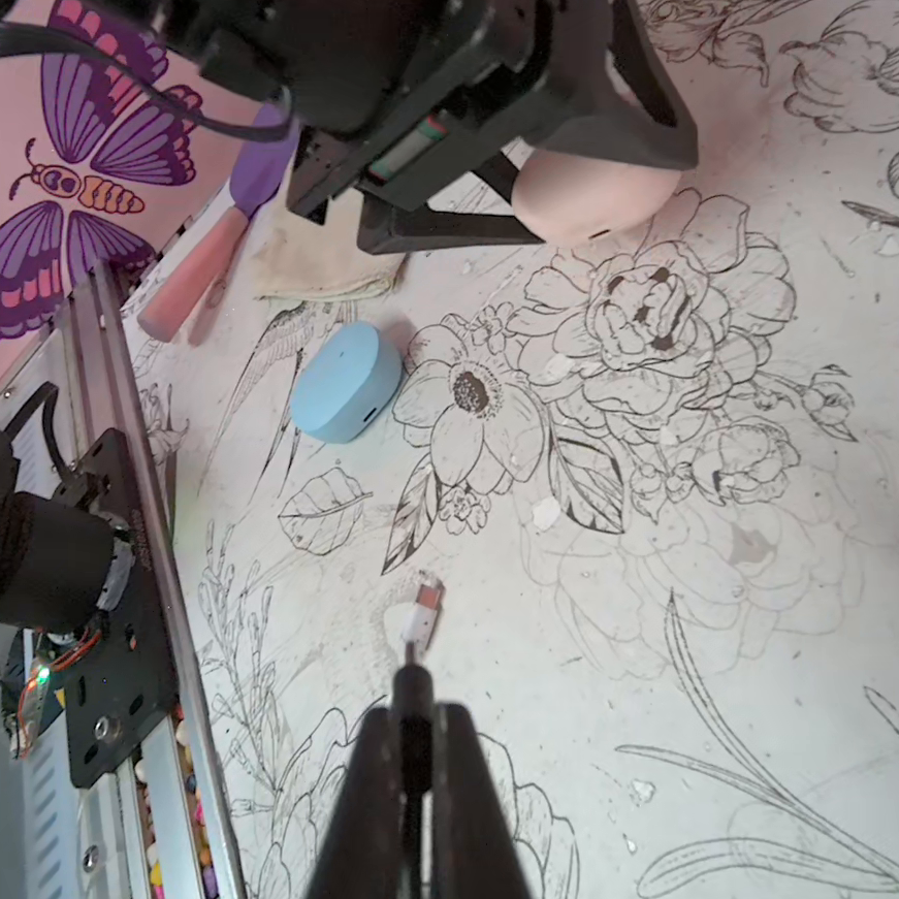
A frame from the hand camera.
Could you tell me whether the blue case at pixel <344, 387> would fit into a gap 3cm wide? no
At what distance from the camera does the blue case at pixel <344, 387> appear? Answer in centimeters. 32.7cm
